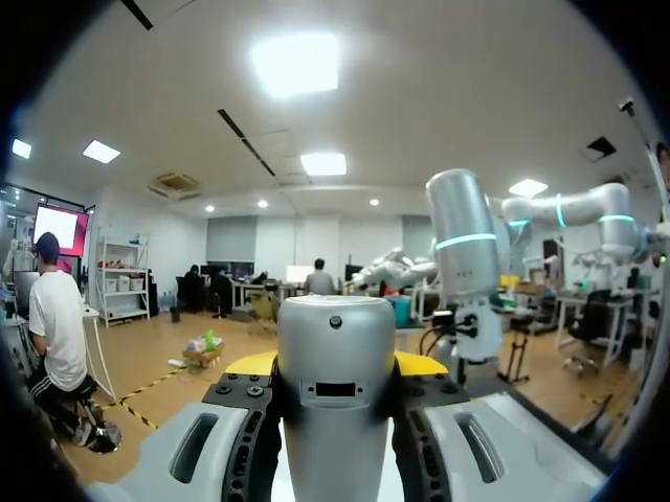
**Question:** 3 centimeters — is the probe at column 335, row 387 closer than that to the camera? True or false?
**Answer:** false

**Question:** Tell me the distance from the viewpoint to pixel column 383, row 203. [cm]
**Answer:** 442.1

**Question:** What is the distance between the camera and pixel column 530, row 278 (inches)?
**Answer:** 117.8

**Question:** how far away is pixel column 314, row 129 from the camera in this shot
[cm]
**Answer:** 214.9

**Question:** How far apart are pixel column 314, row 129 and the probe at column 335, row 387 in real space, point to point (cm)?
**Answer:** 257.3

